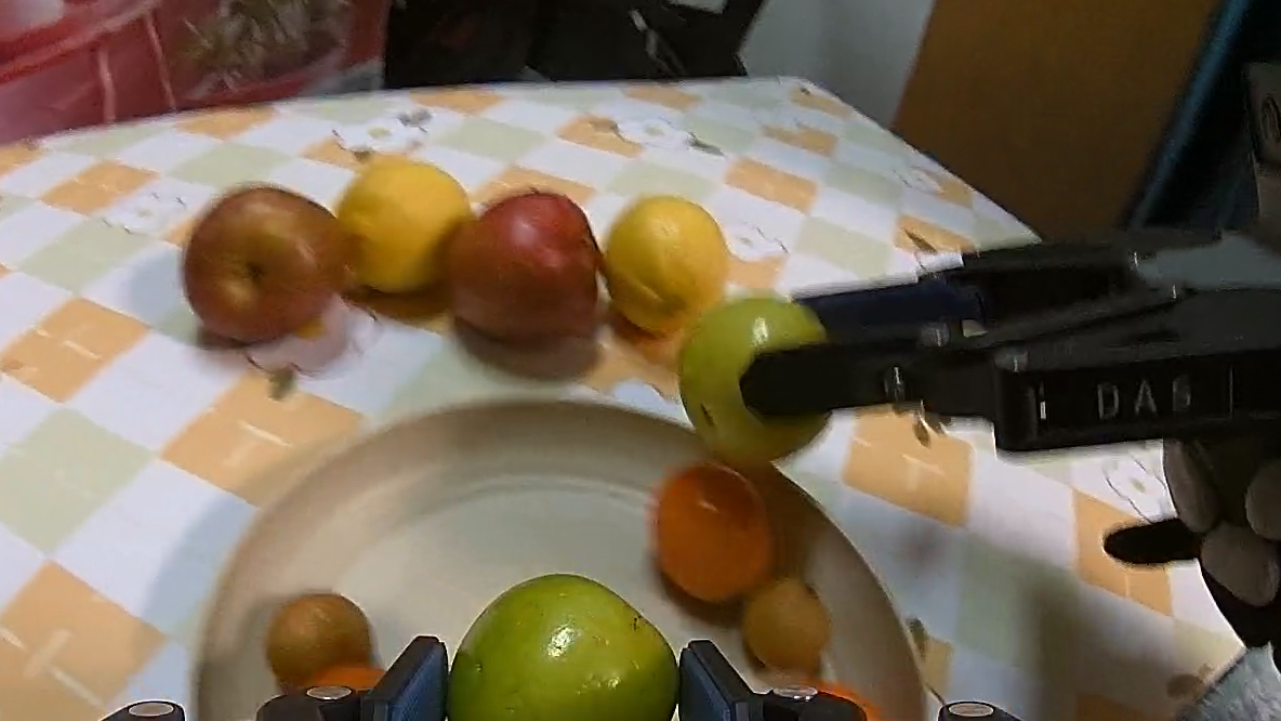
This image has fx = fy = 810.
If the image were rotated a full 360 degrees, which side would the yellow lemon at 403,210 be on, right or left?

left

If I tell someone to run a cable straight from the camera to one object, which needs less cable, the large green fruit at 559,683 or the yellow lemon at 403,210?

the large green fruit

